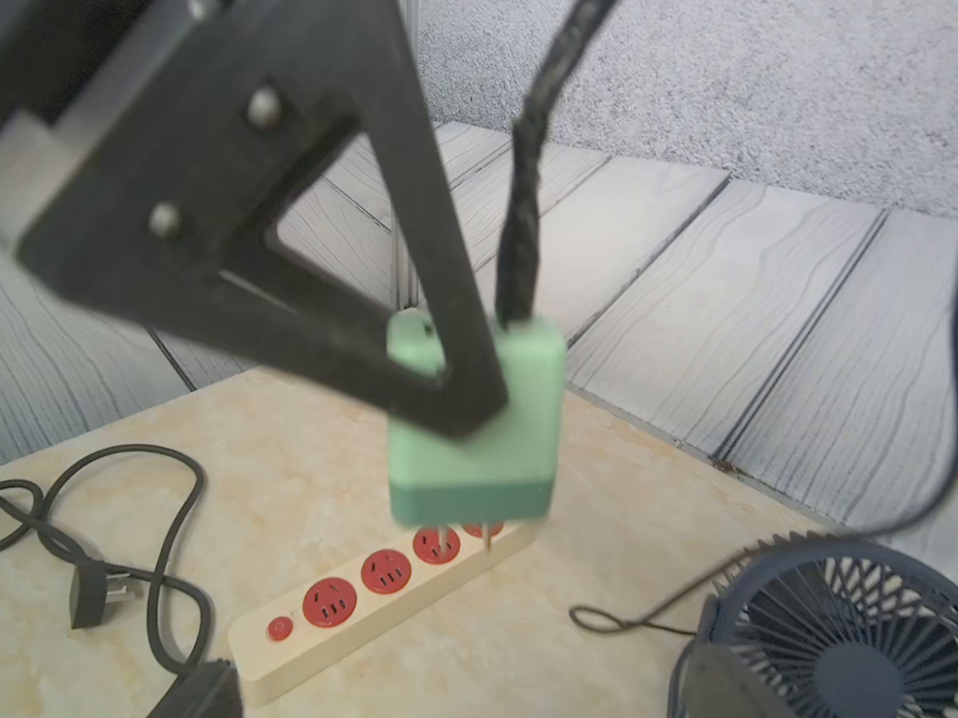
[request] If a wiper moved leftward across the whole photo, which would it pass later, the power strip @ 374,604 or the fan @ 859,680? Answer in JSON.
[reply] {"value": "the power strip"}
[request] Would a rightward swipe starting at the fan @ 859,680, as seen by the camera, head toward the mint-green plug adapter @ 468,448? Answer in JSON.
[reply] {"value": "no"}
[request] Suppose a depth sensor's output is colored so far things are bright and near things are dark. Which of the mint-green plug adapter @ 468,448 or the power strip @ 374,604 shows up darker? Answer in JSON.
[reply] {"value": "the mint-green plug adapter"}
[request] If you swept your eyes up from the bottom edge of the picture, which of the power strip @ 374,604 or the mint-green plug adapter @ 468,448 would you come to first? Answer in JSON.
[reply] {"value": "the power strip"}
